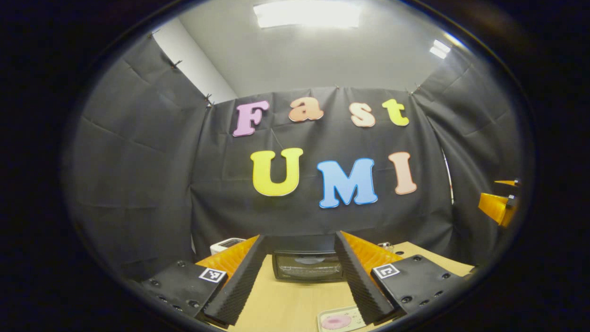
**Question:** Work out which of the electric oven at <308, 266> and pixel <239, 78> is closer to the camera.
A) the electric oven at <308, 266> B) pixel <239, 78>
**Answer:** A) the electric oven at <308, 266>

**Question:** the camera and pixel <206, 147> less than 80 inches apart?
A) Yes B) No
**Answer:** A) Yes

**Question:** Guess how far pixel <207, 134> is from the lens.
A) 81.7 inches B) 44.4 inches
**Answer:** B) 44.4 inches

